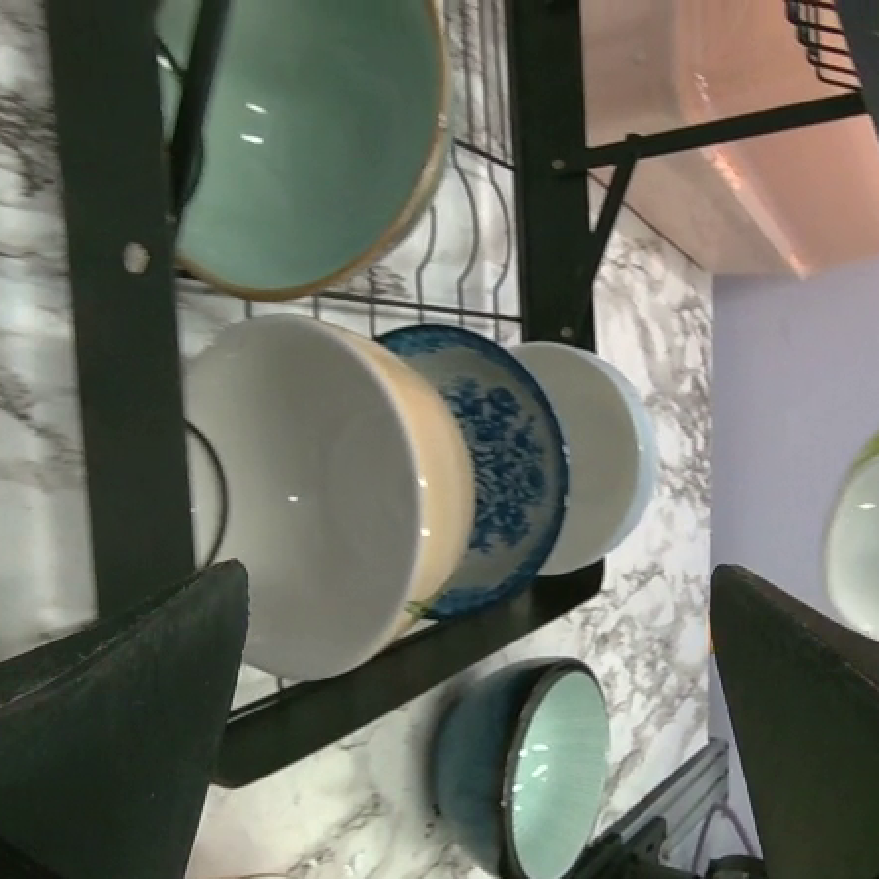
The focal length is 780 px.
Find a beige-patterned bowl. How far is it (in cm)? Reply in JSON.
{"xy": [320, 495], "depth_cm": 27.6}
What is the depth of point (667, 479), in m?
0.759
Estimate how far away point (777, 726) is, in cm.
11.2
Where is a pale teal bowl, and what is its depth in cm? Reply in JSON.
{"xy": [300, 129], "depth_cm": 26.6}
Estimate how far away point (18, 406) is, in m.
0.242
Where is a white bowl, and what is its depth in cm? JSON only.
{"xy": [596, 454], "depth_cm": 37.7}
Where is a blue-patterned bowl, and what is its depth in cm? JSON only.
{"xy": [497, 475], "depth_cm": 34.3}
